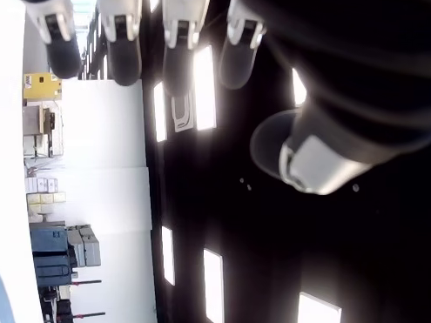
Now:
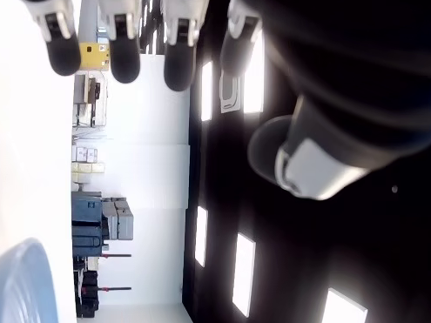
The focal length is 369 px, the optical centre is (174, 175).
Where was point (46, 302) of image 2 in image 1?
[4, 311]
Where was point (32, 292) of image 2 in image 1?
out of view
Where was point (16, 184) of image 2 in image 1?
out of view
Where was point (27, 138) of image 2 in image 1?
out of view
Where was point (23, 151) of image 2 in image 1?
out of view
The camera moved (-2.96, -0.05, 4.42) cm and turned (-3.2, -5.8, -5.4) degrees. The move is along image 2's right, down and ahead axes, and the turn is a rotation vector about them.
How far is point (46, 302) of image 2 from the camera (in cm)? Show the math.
In image 1: (4, 311)
Lens distortion: too large to triangulate
Estimated depth ≈ 18.1 cm
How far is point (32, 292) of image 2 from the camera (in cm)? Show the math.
In image 1: out of view, so can't triangulate
Estimated depth ≈ 16.7 cm
